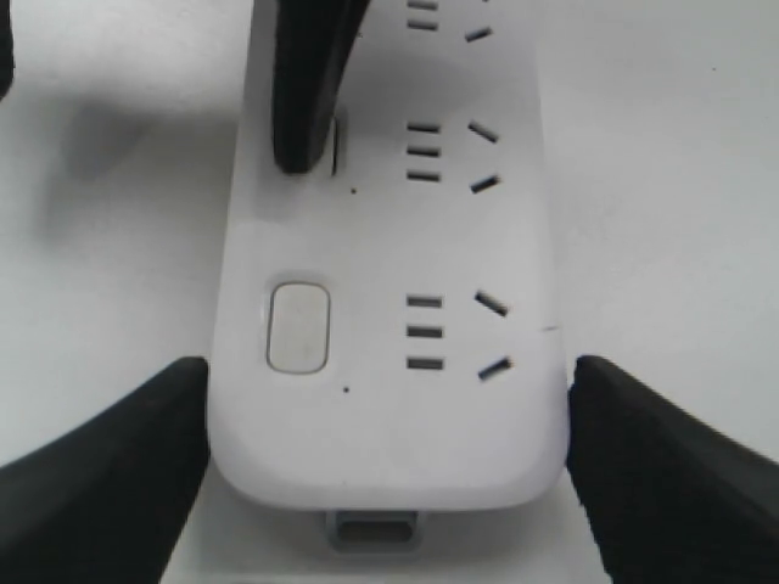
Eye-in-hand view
how should u move the fingers to reach the power strip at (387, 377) (side, height, depth)
The power strip is 0.2 centimeters left, 1.1 centimeters up and 0.0 centimeters back.

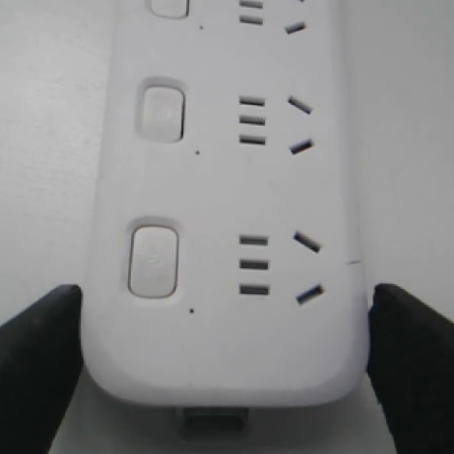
how should u move the fingers to reach the power strip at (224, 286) (side, height, depth)
The power strip is 0.2 centimeters left, 1.4 centimeters up and 0.1 centimeters forward.

